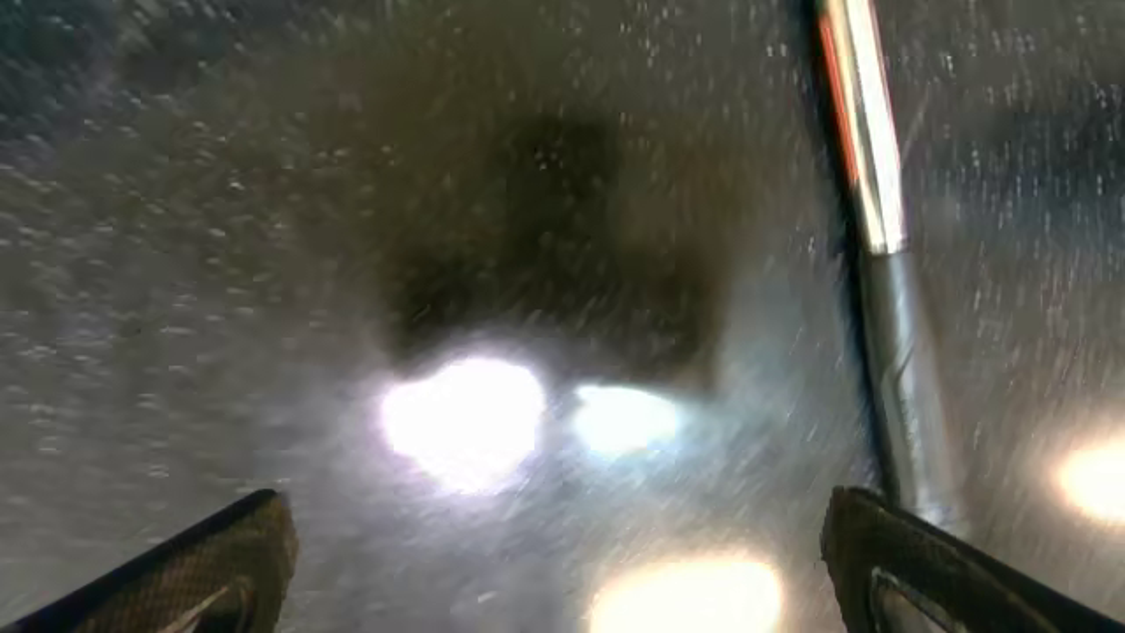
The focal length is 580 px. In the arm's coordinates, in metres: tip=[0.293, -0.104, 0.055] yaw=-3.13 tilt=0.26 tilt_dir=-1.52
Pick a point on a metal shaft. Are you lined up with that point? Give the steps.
Metal shaft: pixel (888, 301)
Spot straight below the gripper: (565, 393)
Error right in the picture ≈ 0.079 m
Error up in the picture ≈ 0.027 m
Picture right, in the arm's axes = (cos(yaw), sin(yaw)) = (cos(-3.13), sin(-3.13)) = (-1.000, -0.012)
Picture up, in the arm's axes = (-sin(yaw), cos(yaw)) = (0.012, -1.000)
Move = error right · picture right + error up · picture up = 0.079 · (-1.000, -0.012) + 0.027 · (0.012, -1.000) = (-0.079, -0.028) m
Target = tip + move = (0.293, -0.104) + (-0.079, -0.028) = (0.214, -0.132) m
Distance to move = √((-0.079)² + (-0.028)²) = 0.084 m
Lined up (within 0.02 m)? 0.084 ≥ 0.02, so no
